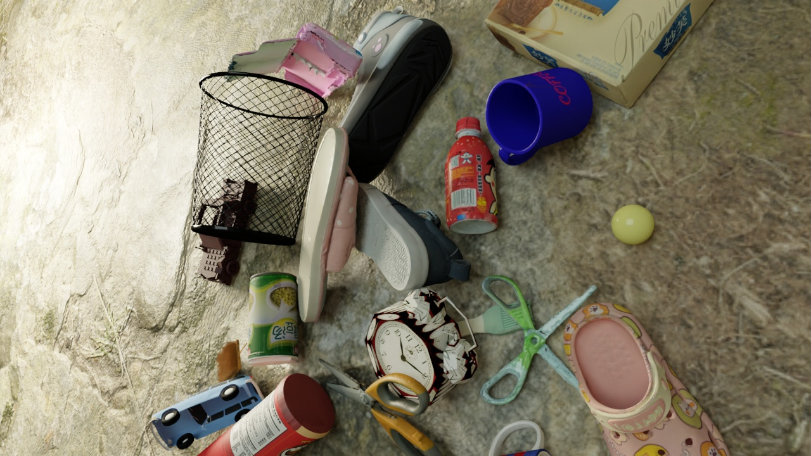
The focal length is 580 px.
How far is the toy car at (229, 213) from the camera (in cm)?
92.4
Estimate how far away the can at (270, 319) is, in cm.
80.5
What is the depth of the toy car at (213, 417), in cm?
80.2
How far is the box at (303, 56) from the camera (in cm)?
79.0
